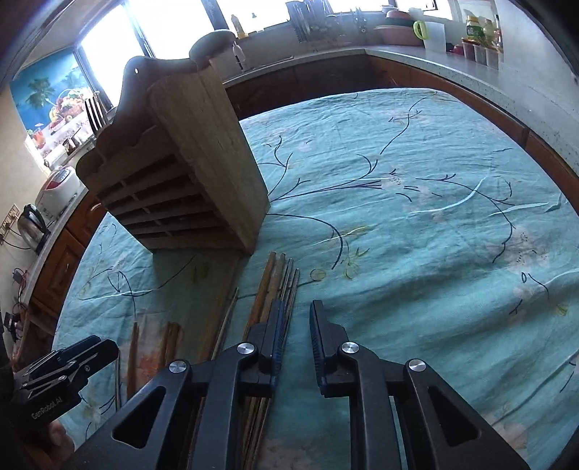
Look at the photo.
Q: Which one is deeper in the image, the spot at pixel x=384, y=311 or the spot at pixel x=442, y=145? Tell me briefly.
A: The spot at pixel x=442, y=145 is further.
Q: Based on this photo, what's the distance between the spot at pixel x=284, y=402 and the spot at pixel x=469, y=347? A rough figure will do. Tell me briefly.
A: It's about 106 millimetres.
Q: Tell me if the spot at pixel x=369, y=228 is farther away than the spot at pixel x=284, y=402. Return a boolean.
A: true
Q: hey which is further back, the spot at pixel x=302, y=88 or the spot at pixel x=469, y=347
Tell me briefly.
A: The spot at pixel x=302, y=88.
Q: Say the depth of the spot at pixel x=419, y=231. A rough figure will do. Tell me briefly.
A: Somewhere near 138 millimetres.
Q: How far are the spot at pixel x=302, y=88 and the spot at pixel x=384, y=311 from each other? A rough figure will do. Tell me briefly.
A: Close to 1106 millimetres.
